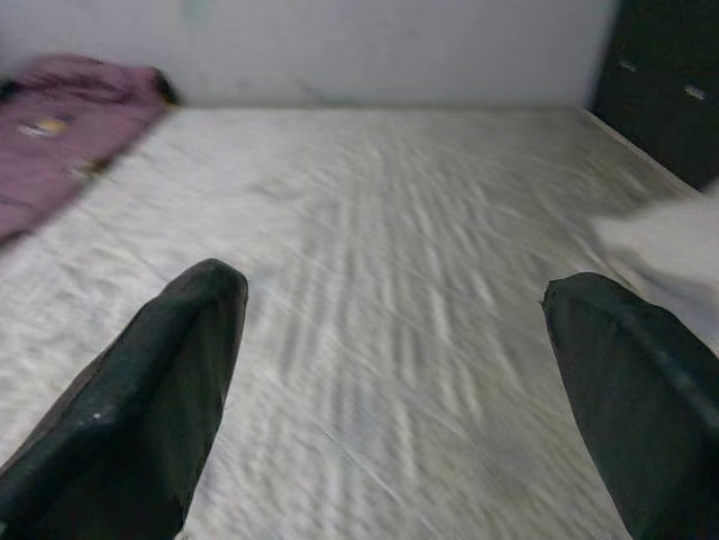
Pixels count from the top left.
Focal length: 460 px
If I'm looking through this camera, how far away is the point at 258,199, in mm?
Approximately 886 mm.
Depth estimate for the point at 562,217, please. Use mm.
The depth is 842 mm.
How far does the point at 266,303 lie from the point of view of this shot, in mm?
640 mm from the camera.
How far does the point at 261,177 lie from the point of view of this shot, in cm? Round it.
The depth is 96 cm.
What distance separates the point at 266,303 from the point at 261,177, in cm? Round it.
Around 41 cm.
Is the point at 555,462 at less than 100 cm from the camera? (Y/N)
Y
